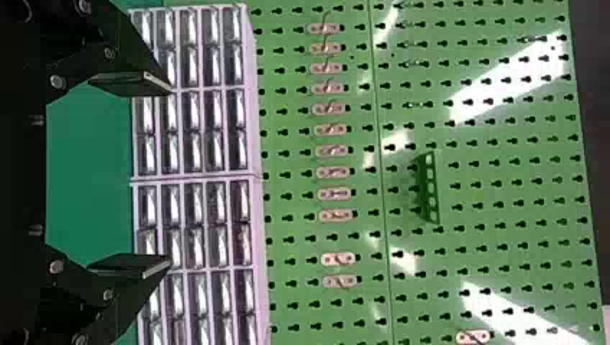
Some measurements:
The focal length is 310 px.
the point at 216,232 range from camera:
559 mm
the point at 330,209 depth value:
719 mm
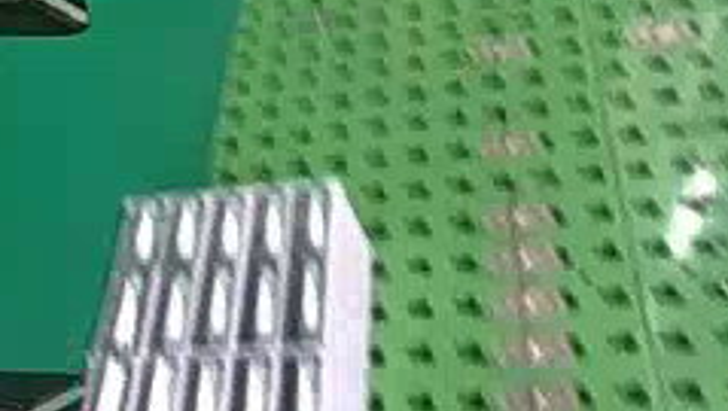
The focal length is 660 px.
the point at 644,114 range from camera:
764 mm
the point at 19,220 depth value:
521 mm
